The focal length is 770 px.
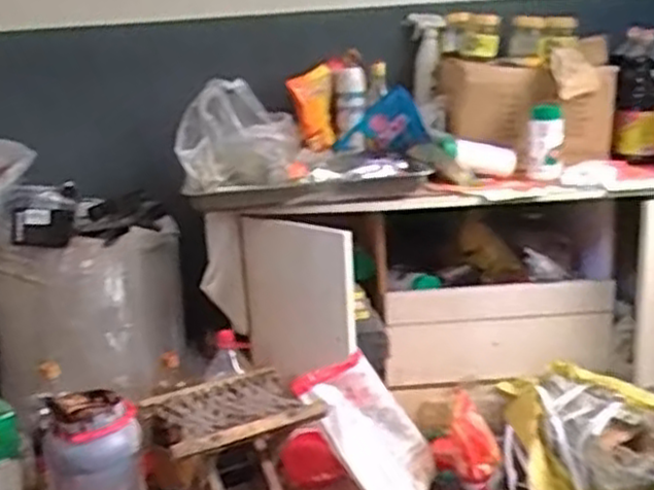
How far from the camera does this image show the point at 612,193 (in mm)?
1502

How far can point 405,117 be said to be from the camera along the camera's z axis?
1562 millimetres

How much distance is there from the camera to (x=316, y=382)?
1.384 meters

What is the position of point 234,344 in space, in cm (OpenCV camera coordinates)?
(-18.4, 19.7, 151.4)

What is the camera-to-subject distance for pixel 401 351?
162.3cm

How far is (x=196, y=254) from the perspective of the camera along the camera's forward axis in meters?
1.569

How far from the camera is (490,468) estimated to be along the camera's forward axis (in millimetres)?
1457

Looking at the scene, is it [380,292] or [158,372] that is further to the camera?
[380,292]

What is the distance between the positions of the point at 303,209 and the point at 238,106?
24.5 cm

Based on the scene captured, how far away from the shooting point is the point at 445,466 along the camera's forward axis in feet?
5.027

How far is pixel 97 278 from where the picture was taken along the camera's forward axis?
146.2cm

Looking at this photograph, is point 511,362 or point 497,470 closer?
point 497,470

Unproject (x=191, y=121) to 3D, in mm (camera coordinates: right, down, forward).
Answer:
(-267, -242, 1488)

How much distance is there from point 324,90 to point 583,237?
0.647 meters

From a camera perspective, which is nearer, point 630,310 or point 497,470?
point 497,470

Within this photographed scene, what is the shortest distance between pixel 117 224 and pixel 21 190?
20.1cm

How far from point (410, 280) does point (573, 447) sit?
1.485 ft

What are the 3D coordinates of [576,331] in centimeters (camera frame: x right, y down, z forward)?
(51.2, 17.9, 162.7)

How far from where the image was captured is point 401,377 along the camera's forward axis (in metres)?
1.618

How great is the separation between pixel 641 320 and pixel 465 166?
0.457m

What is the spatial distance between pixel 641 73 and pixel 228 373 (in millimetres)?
1081
